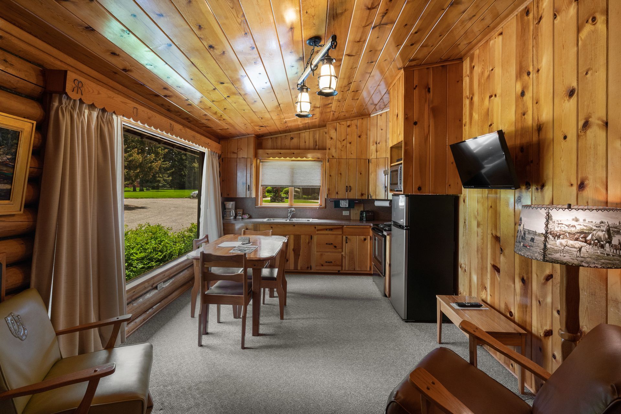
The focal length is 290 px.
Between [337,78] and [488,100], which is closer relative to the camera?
[488,100]

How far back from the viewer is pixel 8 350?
127cm

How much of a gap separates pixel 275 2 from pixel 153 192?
2.52 meters

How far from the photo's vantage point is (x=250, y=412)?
1751 millimetres

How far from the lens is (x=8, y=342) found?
130cm

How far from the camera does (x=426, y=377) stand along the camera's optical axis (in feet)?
3.93

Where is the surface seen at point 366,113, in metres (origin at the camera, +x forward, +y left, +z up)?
(4.82, -0.94, 1.58)

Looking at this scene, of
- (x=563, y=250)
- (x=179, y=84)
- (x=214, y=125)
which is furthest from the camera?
(x=214, y=125)

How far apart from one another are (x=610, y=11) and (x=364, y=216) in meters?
3.96

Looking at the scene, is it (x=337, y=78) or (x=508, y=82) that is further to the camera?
(x=337, y=78)

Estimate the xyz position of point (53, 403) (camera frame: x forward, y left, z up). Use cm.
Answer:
(128, 115, -88)

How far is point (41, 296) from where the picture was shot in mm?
1816

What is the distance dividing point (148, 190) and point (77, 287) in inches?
59.6

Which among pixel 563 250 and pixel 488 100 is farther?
pixel 488 100

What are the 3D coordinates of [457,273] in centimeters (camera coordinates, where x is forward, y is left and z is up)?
(306, -158, -71)

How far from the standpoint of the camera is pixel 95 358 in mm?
1596

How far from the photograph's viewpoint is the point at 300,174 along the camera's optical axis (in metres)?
5.48

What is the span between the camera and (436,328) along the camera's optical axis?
9.70 ft

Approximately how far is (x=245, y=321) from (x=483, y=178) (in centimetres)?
242

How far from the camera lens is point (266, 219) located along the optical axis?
5371mm

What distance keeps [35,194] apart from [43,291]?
63 cm

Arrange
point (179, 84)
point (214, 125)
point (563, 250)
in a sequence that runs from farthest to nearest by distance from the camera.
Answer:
1. point (214, 125)
2. point (179, 84)
3. point (563, 250)

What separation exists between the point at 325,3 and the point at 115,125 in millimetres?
1998
